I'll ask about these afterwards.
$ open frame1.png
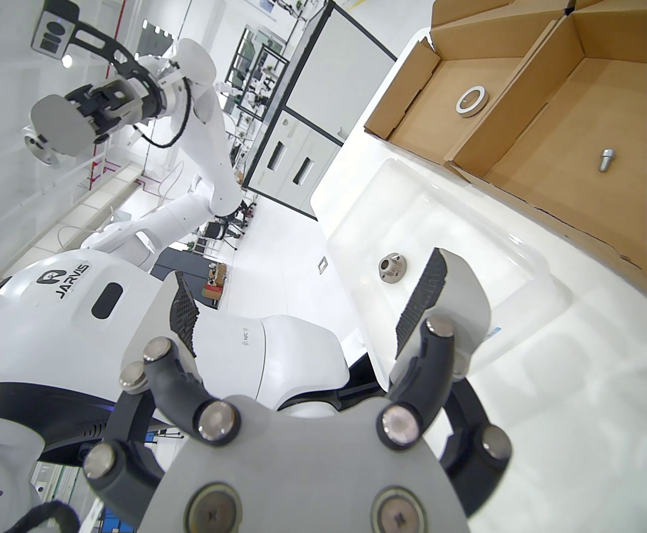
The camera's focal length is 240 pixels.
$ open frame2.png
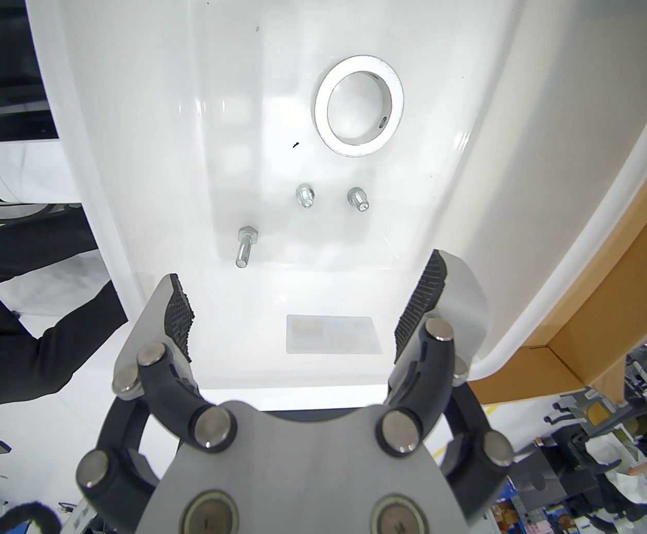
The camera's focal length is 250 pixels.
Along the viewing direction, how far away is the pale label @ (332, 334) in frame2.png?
16.6 cm
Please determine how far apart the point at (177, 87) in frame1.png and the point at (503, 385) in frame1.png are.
56.6 cm
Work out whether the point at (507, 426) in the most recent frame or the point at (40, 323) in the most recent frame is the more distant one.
The point at (507, 426) in the most recent frame
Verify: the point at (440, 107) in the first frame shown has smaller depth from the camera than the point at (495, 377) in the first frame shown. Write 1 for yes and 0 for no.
0
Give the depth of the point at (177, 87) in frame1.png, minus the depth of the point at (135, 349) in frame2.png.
26.6 cm
